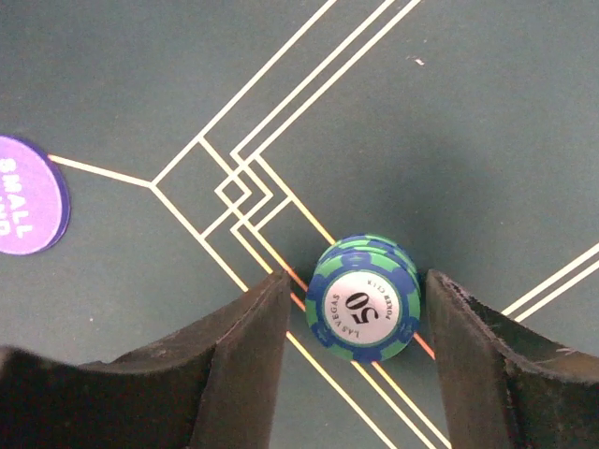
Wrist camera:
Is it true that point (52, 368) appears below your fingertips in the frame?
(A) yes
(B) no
(A) yes
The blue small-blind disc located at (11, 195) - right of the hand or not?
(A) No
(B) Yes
(A) No
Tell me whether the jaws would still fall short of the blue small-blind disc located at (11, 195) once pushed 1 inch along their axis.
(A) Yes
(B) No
(A) Yes
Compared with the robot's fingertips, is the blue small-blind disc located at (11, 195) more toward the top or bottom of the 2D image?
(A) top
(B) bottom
(A) top
